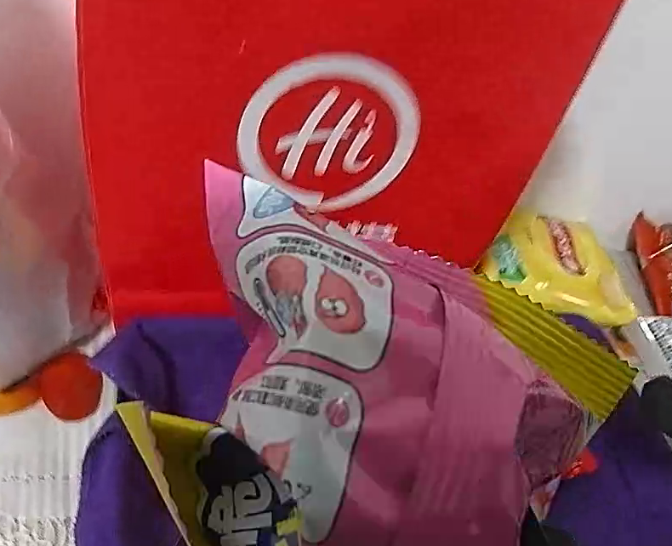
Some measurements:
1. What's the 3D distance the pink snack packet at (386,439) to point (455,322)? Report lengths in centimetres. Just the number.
2.2
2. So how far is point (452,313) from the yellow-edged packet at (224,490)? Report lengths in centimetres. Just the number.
4.7
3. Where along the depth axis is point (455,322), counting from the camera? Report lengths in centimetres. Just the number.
8.3
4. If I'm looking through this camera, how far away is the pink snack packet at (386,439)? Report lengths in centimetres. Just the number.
7.4
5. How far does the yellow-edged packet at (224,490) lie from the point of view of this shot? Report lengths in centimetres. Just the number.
7.7
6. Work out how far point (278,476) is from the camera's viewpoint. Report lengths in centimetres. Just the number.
7.2
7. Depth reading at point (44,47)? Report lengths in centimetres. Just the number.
24.9
